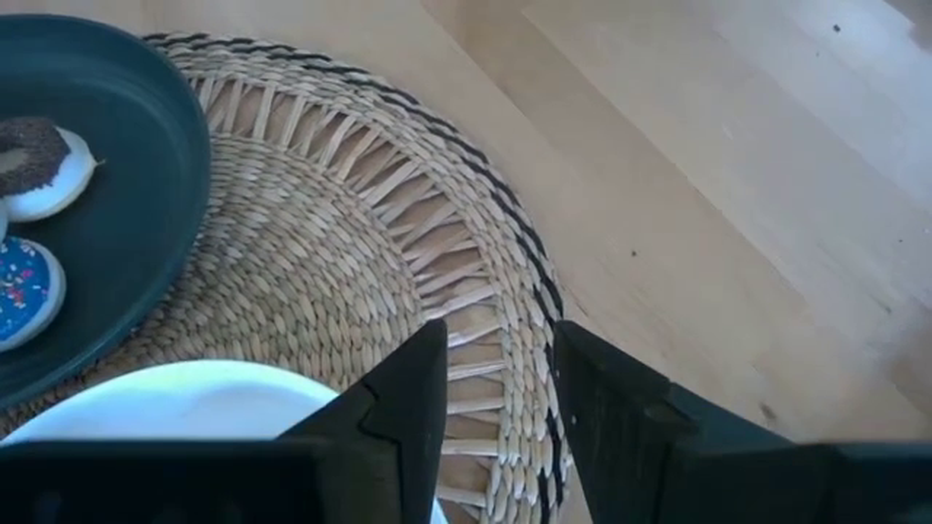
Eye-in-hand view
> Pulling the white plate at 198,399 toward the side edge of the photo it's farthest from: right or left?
Right
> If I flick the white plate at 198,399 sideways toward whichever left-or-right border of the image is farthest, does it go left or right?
Right
